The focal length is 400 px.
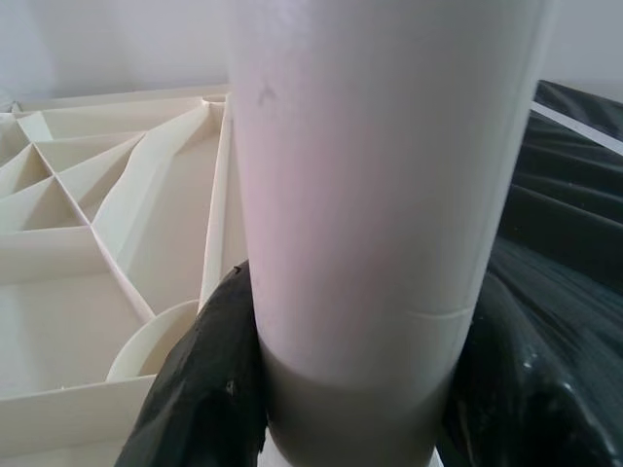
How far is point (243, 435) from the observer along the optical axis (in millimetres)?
60

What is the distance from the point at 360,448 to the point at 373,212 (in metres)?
0.04

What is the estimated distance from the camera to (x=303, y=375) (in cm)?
6.0

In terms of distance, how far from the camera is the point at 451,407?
6.6 cm

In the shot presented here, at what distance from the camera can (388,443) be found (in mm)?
65

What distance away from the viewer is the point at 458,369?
0.06 metres

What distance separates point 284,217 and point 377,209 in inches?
0.49

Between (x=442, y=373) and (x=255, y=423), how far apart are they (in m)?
0.03

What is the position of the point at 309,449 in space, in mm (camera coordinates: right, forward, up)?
(-1, 68, -38)

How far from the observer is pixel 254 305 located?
63 millimetres

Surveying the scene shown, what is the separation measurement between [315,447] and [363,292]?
0.107 feet

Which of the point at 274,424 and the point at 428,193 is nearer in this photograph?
the point at 428,193

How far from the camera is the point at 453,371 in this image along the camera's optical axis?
0.06 meters

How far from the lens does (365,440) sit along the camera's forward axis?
0.06 meters

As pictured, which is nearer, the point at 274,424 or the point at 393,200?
the point at 393,200

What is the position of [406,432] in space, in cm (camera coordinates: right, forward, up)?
(1.5, 6.4, -3.3)

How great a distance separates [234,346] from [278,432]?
2.2 cm

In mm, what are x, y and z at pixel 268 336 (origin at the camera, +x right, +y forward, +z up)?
(-7, 61, -17)

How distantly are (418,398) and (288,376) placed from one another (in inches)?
0.80

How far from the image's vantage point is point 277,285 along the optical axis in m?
0.06
